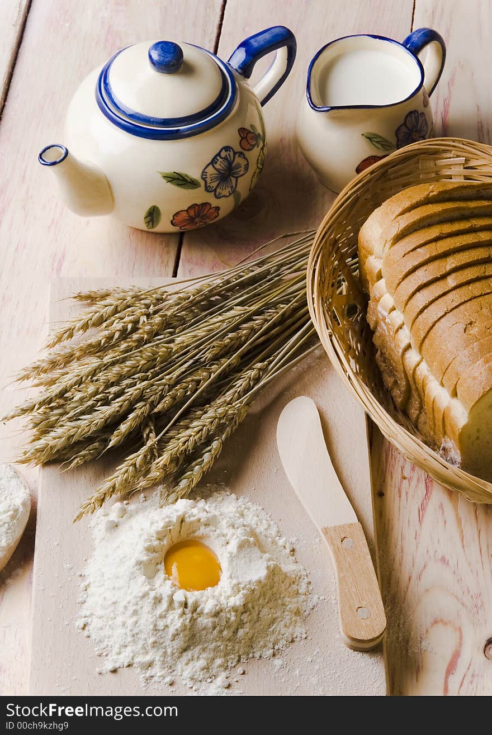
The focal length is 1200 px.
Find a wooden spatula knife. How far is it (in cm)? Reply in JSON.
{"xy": [331, 521], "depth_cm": 86.6}
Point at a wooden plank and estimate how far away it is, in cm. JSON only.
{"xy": [245, 478], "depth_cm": 89.7}
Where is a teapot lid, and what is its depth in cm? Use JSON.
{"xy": [165, 90], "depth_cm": 90.4}
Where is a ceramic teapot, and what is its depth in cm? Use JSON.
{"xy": [168, 132], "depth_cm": 90.3}
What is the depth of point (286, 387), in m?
0.94
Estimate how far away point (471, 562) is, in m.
0.87
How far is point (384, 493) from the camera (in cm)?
90.4
